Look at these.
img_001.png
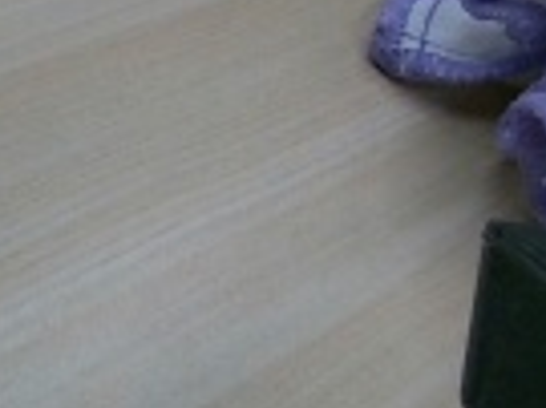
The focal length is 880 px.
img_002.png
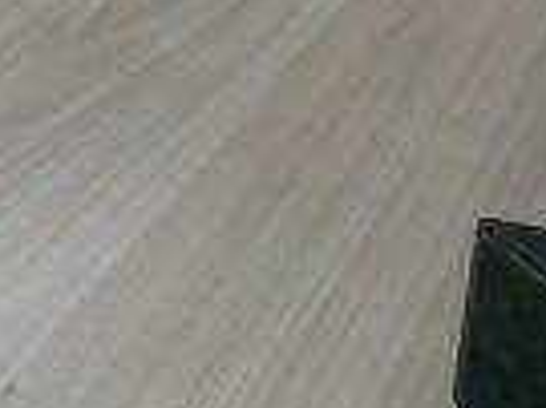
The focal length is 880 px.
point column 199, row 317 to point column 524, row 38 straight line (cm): 21
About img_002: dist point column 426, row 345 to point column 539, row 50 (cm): 17
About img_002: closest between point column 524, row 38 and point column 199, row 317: point column 199, row 317
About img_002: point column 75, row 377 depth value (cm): 22
